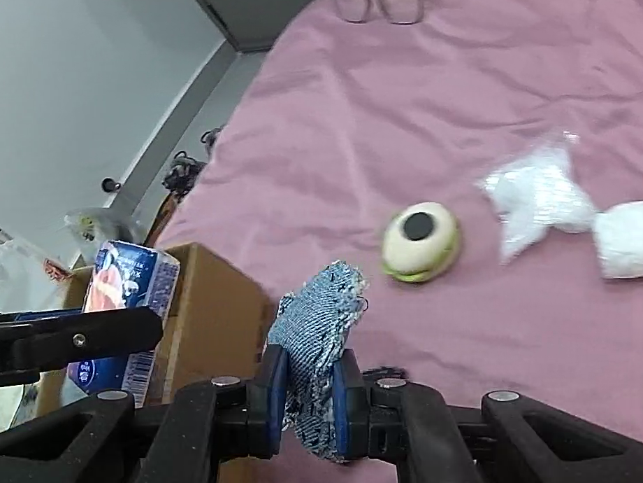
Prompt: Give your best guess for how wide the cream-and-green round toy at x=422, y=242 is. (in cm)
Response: 5.7 cm

